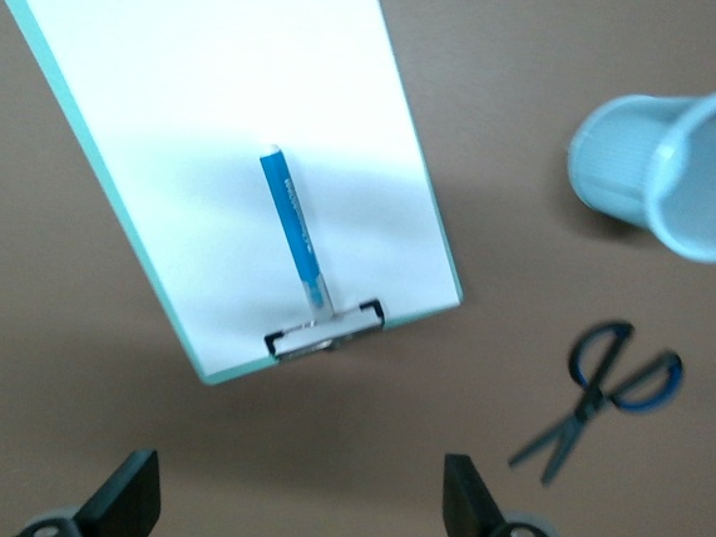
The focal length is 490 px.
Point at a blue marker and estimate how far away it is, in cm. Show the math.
Location: (275, 167)
Endpoints: (268, 147), (325, 319)
Apparent size = √((325 − 268)² + (319 − 147)²) = 181 px
Real size ≈ 13.4 cm
Distance = focal length × real size ÷ apparent size = 490 × 13.4 ÷ 181 = 36.3 cm
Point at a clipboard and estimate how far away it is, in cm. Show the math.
Location: (174, 80)
Endpoints: (102, 187), (402, 91)
Apparent size = √((402 − 102)² + (187 − 91)²) = 315 px
Real size ≈ 22.2 cm
Distance = focal length × real size ÷ apparent size = 490 × 22.2 ÷ 315 = 34.5 cm
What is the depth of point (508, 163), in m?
0.344
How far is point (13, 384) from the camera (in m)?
0.401
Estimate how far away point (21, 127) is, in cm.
33.3
